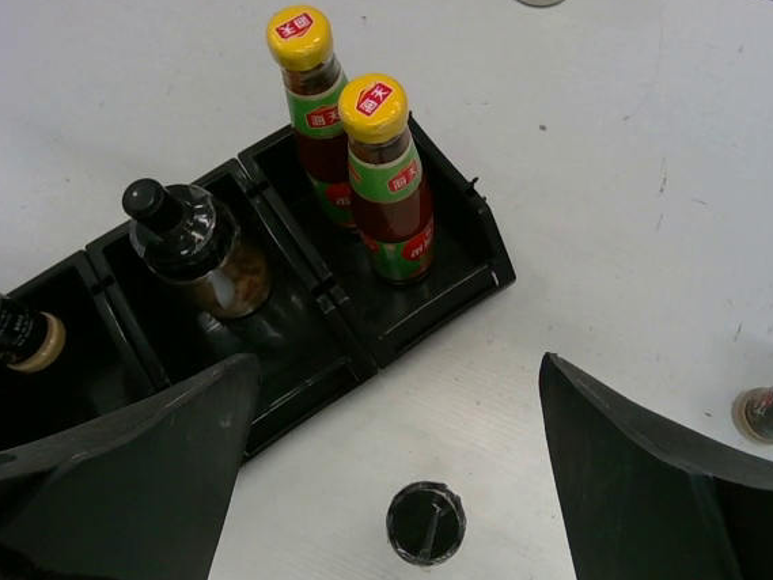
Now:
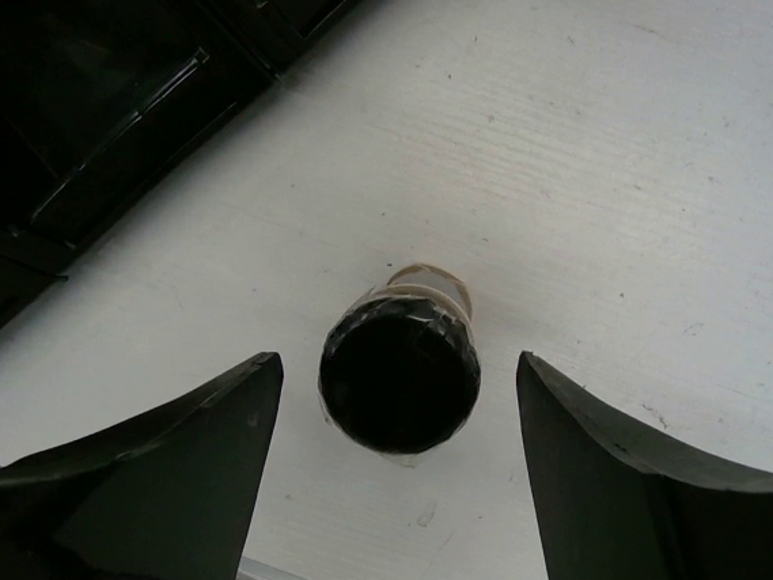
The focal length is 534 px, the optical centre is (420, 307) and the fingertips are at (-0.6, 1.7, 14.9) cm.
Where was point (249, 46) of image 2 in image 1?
[370, 356]
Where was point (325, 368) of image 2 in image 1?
[391, 513]
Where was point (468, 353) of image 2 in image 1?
[460, 511]
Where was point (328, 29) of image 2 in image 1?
[408, 351]
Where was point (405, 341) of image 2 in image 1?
[432, 502]
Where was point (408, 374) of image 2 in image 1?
[431, 519]
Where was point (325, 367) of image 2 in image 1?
[391, 513]
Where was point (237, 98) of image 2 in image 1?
[357, 379]
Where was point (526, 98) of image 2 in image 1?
[498, 395]
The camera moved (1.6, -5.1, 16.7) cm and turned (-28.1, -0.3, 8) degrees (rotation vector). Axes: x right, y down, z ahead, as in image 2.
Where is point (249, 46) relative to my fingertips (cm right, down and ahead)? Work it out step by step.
In image 1: (370, 356)
Lens distortion: small
With the camera's turn undone = (370, 356) rotated by (28.1, 0.3, -8) degrees = (357, 90)
Shift in x = 357 − 249 = 108 px
Pixels from centre = 357 − 420 = -63 px
Depth = (focal length × move right − pixels from centre × move ahead) / shift = (534 × 1.6 − (-63) × 16.7) / 108 = (854.4 − (-1052.1)) / 108 = 1906.5 / 108 = 17.7 cm
Right of the camera = (x − centre x) × depth / focal length = (249 − 420) × 17.7 / 534 = -5.7 cm
Down from the camera = (y − centre y) × depth / focal length = (46 − 307) × 17.7 / 534 = -8.7 cm
From the fingertips = (right, down, depth) − fingertips = (-5.7, -8.7, 17.7) − (-0.6, 1.7, 14.9) = (-5.1, -10.4, 2.8) cm
Would closing now pinch that exact spot? no
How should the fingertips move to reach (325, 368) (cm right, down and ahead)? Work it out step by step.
In image 1: (391, 513)
Lens distortion: small
With the camera's turn undone = (391, 513) rotated by (28.1, 0.3, -8) degrees = (405, 244)
Shift in y = 244 − 368 = -124 px
Pixels from centre = 244 − 307 = -63 px
Depth = (focal length × move down − pixels from centre × move ahead) / shift = (534 × (-5.1) − (-63) × 16.7) / (-124) = (-2723.4 − (-1052.1)) / (-124) = -1671.3 / (-124) = 13.5 cm
Right of the camera = (x − centre x) × depth / focal length = (325 − 420) × 13.5 / 534 = -2.4 cm
Down from the camera = (y − centre y) × depth / focal length = (368 − 307) × 13.5 / 534 = 1.5 cm
From the fingertips = (right, down, depth) − fingertips = (-2.4, 1.5, 13.5) − (-0.6, 1.7, 14.9) = (-1.8, -0.2, -1.4) cm
Would closing now pinch that exact spot? maybe
